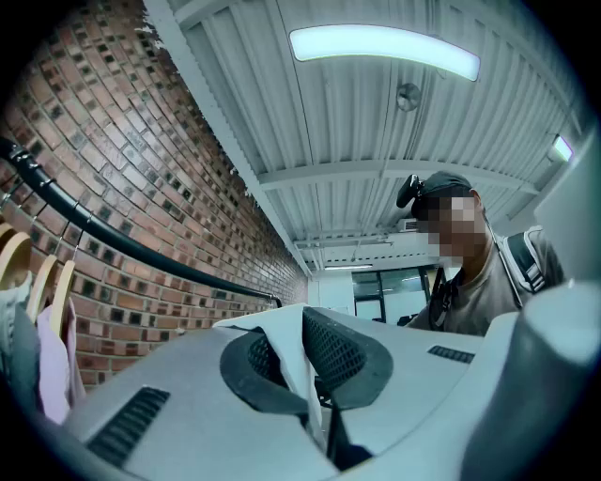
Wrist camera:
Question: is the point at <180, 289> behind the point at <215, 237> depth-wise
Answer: no

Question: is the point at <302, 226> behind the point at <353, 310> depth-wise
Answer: no

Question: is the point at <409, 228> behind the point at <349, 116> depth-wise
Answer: yes

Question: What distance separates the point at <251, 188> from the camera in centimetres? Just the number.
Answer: 129

